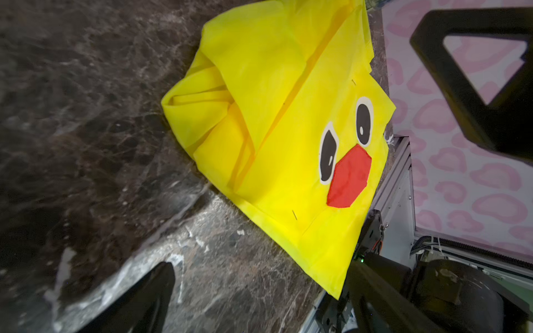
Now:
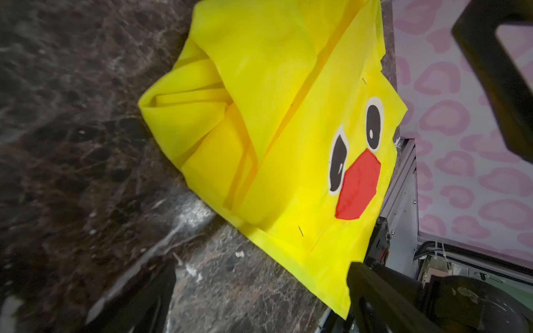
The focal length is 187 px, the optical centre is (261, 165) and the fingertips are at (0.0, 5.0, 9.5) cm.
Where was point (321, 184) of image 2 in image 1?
[312, 173]
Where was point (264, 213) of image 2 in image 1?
[260, 195]
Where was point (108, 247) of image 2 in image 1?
[135, 217]
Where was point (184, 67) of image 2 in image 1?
[195, 73]
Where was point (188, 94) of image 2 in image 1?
[198, 95]
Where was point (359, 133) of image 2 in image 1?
[349, 130]
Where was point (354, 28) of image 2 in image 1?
[339, 36]
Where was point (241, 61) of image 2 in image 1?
[241, 68]
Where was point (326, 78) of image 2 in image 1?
[314, 81]
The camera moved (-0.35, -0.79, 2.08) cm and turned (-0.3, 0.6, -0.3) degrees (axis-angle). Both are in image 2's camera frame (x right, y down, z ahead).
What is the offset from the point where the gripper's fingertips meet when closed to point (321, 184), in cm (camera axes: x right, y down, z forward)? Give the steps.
In image 1: (312, 173)
Lens distortion: small, but non-square pixels can throw off triangulation
Estimated depth ≈ 14.8 cm
Right of the camera = (x - centre x) * depth / focal length = (321 - 261) * 14.8 / 187 = 4.7 cm
Down from the camera = (y - centre y) * depth / focal length = (184 - 165) * 14.8 / 187 = 1.5 cm
Offset = (right, down, depth) - fingertips = (4.7, 1.5, 14.8) - (0.0, 5.0, 9.5) = (4.7, -3.5, 5.3) cm
Between the fingers? no
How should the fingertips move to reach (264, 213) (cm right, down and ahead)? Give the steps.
In image 1: (260, 195)
Lens distortion: small
Without the rotation = (260, 195) rotated by (0.3, -0.6, 0.3) degrees = (258, 194)
Disparity in y = 194 - 213 = -19 px
Pixels from centre = 194 - 165 = 29 px
Depth = (focal length * move down - pixels from centre * move ahead) / disparity = (187 * (-0.79) - 29 * 2.08) / (-19) = (-147.73 - 60.32) / (-19) = -208.05 / (-19) = 11.0 cm
Right of the camera ≈ 0.2 cm
Down from the camera ≈ 2.6 cm
Offset = (right, down, depth) - fingertips = (0.2, 2.6, 11.0) - (0.0, 5.0, 9.5) = (0.2, -2.4, 1.5) cm
Between the fingers? no
